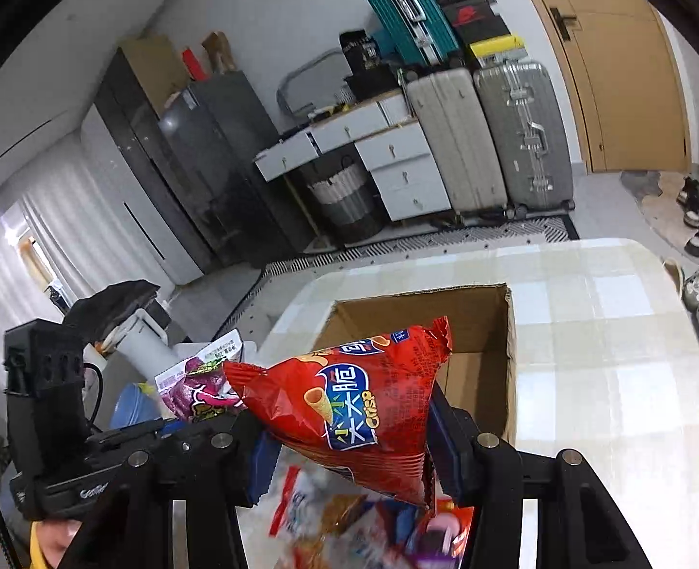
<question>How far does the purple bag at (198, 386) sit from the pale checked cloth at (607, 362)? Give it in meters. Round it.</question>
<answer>Roughly 0.4 meters.</answer>
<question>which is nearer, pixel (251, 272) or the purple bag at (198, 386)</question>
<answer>The purple bag at (198, 386).</answer>
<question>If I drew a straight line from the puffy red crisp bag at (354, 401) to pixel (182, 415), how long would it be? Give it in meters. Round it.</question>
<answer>Roughly 0.2 meters.</answer>
